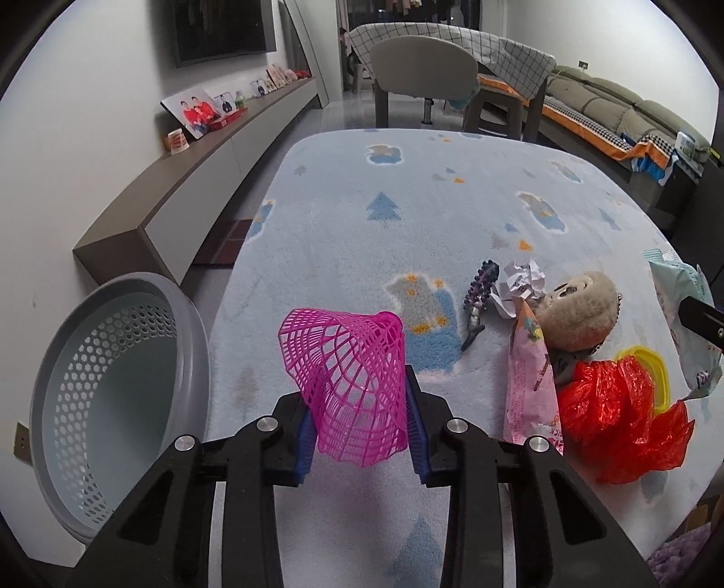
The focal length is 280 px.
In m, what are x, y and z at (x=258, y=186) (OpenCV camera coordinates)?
(-0.517, -0.578, 1.227)

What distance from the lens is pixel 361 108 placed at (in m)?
2.39

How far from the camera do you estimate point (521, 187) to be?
12.57 inches

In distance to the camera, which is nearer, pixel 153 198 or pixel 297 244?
pixel 297 244

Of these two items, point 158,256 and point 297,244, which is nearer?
point 297,244

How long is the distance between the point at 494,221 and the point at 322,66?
3.33m

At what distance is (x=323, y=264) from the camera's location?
0.748 ft

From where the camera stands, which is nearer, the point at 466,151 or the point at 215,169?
the point at 466,151

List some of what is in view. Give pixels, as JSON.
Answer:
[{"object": "pink plastic shuttlecock", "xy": [351, 387]}, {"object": "yellow lid", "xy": [652, 367]}, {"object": "perforated grey basket", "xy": [113, 398]}]

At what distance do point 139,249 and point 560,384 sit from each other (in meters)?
0.70

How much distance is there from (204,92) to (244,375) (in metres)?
1.33

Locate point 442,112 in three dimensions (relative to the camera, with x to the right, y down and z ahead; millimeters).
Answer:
(795, -1889, 2199)

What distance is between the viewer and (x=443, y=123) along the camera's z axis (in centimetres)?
196.3

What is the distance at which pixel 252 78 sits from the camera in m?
1.34

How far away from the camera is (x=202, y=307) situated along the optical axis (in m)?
0.77

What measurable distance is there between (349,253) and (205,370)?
0.15 m

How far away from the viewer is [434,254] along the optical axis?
0.763 feet

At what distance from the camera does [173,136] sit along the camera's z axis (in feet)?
2.19
